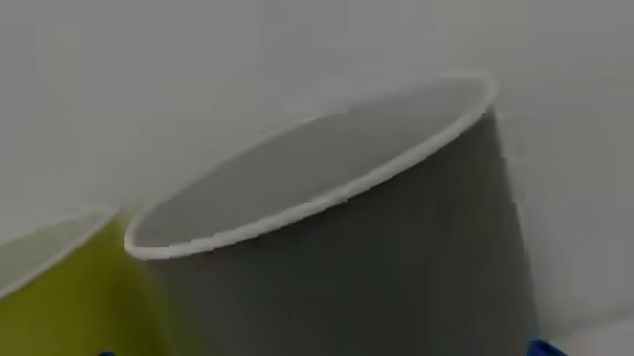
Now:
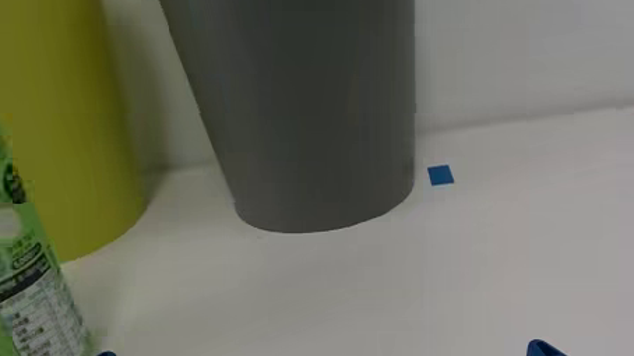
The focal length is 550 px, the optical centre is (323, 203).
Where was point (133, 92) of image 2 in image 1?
[191, 337]
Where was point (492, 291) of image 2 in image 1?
out of view
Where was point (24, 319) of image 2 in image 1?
out of view
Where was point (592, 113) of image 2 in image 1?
out of view
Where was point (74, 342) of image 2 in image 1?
out of view
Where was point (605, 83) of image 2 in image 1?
out of view
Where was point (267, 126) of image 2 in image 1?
out of view
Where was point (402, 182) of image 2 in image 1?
out of view
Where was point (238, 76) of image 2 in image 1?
out of view
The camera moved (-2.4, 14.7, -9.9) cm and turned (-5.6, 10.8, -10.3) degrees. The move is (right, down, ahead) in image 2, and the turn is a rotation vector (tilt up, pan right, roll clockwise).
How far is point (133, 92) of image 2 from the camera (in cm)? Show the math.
In image 1: (191, 337)
Lens distortion: small
With the camera's turn undone = (191, 337) rotated by (5.6, -10.8, 10.3) degrees = (60, 252)
Disparity in y = 252 - 92 = 160 px
Pixels from centre = 252 - 203 = 49 px
Depth = (focal length × move down - pixels from centre × move ahead) / disparity = (550 × 14.7 - 49 × (-9.9)) / 160 = (8085 - (-485.1)) / 160 = 8570.1 / 160 = 53.6 cm
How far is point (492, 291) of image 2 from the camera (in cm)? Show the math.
In image 1: out of view, so can't triangulate
Depth by eye ≈ 31.5 cm
